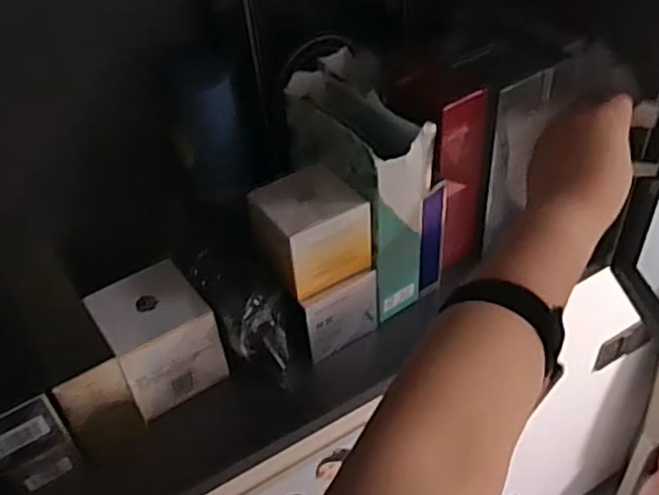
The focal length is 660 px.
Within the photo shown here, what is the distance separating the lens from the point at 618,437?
75.46 inches

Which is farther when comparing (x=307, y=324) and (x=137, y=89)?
(x=137, y=89)

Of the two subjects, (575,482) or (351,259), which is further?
(575,482)

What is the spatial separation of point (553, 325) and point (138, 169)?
37.0 centimetres

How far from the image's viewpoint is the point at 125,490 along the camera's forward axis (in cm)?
51.2

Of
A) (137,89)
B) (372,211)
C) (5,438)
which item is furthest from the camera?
(137,89)

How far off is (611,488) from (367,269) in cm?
183.9

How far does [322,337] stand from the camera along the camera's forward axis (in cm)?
53.7

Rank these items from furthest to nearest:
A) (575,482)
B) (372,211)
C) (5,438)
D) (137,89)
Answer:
(575,482) > (137,89) > (372,211) > (5,438)

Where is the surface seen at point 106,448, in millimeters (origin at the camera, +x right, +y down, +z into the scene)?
(-171, 153, 495)

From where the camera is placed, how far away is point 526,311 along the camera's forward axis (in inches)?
15.98

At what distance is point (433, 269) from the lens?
592 mm

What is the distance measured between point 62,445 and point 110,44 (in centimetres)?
32.3

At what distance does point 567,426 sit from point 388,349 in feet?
4.57

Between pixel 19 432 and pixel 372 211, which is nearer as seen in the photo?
pixel 19 432

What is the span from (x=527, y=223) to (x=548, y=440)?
4.836 ft

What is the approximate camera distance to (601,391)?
177.4 centimetres

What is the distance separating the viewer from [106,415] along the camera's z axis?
48.2 centimetres

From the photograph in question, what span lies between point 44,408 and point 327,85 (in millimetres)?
330

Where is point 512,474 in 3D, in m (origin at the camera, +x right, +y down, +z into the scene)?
(0.495, 0.616, 1.786)

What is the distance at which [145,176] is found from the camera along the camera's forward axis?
0.59 meters

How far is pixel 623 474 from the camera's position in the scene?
197.4cm

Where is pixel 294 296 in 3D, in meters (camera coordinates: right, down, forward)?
(-0.027, 0.037, 0.502)
